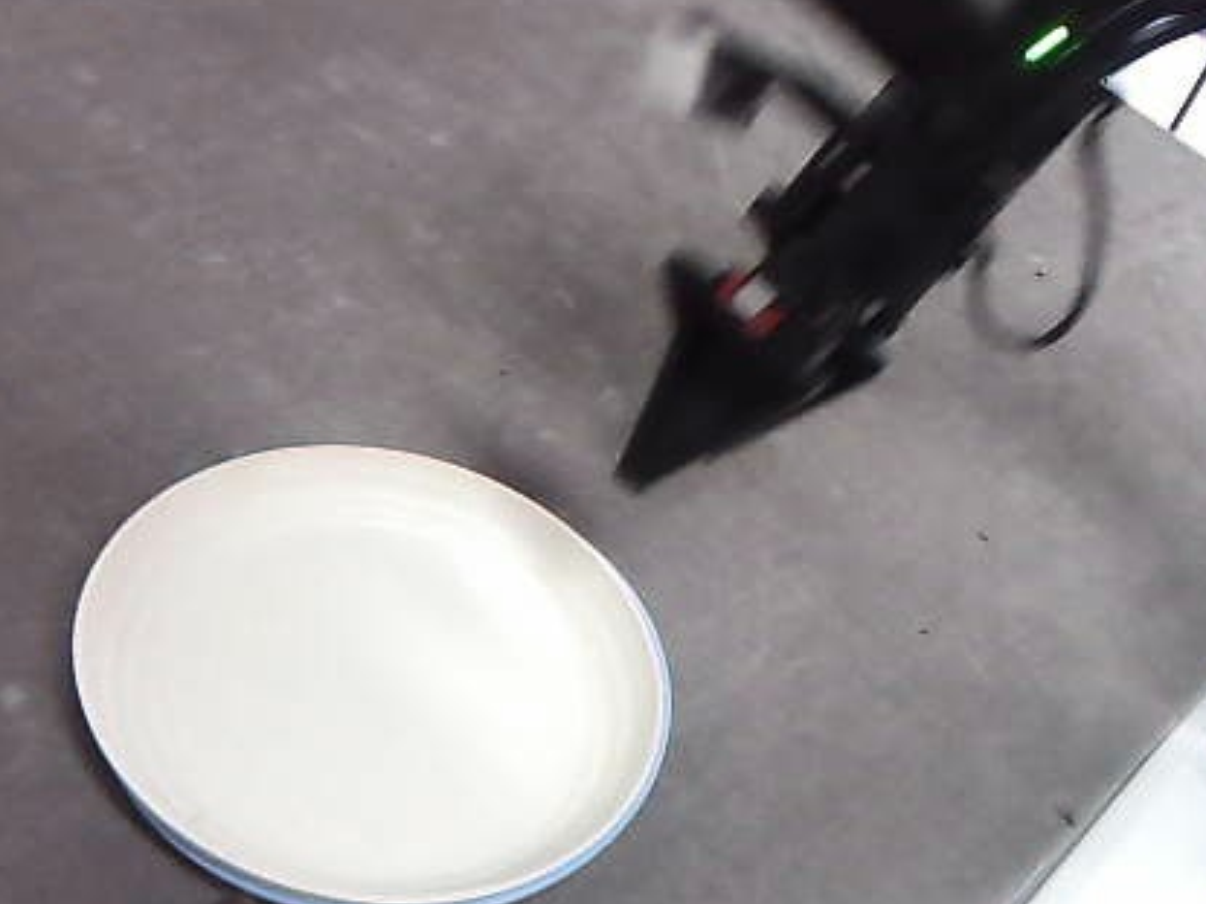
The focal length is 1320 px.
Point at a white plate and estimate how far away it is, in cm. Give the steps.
Location: (367, 681)
Endpoints: (77, 684), (666, 684)
Size in pixels = 666 - 77 = 589 px
True size ~ 20.7 cm
Depth = focal length * true size / size in pixels = 1320 * 20.7 / 589 = 46.4 cm
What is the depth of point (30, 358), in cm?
54.9
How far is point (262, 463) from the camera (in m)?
0.521
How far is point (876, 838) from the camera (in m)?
0.522
